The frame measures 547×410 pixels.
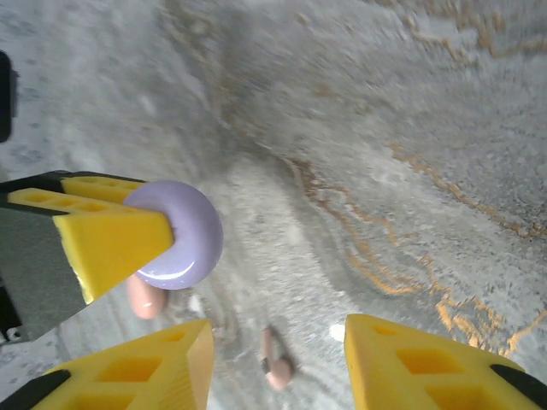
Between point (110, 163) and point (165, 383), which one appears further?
point (110, 163)

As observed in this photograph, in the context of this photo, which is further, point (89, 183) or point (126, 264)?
point (89, 183)

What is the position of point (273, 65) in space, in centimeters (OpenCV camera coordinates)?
(-0.1, -7.6, 18.1)

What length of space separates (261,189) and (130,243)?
0.09m

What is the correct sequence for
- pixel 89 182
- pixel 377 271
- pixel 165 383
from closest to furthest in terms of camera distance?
pixel 165 383, pixel 377 271, pixel 89 182

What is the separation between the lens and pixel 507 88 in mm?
106

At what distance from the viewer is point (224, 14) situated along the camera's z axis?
0.21 metres

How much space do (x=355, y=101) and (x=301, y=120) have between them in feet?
0.11

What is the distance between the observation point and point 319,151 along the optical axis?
0.16 meters

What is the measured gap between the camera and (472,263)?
118 mm

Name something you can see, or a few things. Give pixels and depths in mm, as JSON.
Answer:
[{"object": "pink case", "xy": [144, 297], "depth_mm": 291}, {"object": "pink earbud", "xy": [275, 363], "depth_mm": 189}]

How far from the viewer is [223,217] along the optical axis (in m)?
0.23

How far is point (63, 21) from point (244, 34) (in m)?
0.43

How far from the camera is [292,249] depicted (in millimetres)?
181

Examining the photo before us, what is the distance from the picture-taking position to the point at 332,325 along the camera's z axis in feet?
0.55

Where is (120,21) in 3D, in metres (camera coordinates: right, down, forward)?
(-0.151, -0.181, 0.325)

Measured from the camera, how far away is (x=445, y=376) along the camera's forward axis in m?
0.06

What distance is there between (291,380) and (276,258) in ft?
0.23
